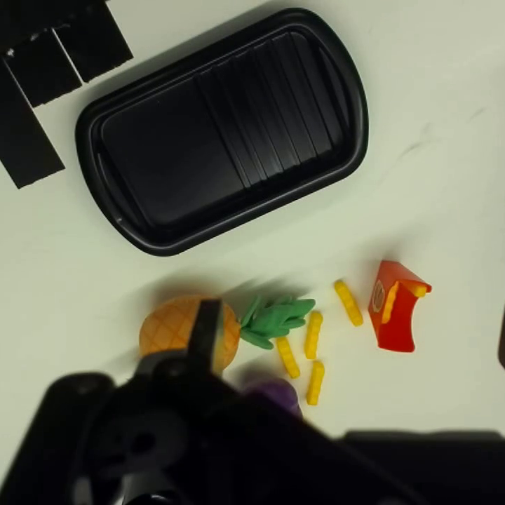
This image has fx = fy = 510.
(1) Looking at the black tray, how wide is it? A rough figure will do.
Solution: 16 centimetres
(2) What is the longest measurement of the black tray? A rough figure will do.
Solution: 26 centimetres
